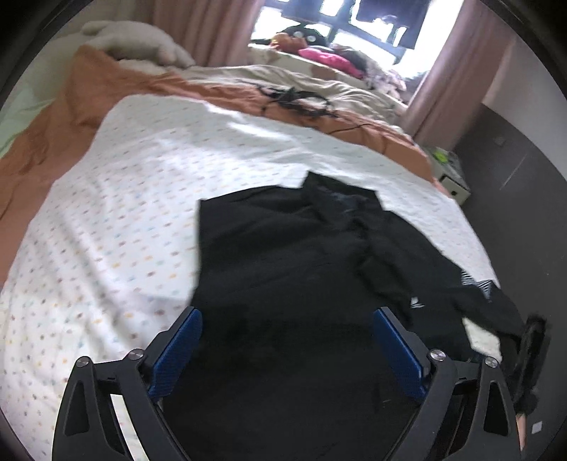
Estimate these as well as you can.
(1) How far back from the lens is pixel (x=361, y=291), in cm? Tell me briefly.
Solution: Depth: 30.3 cm.
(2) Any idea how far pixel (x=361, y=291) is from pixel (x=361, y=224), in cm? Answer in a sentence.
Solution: That's roughly 15.1 cm.
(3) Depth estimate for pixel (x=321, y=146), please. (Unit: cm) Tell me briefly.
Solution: Close to 54.5 cm.
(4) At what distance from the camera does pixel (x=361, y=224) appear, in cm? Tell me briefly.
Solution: Roughly 40.2 cm from the viewpoint.
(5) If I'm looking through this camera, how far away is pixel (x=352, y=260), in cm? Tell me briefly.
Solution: Roughly 33.1 cm.
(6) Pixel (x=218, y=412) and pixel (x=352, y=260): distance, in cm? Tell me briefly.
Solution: Close to 27.8 cm.
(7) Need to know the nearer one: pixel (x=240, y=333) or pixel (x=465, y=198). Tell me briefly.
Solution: Pixel (x=240, y=333), it seems.
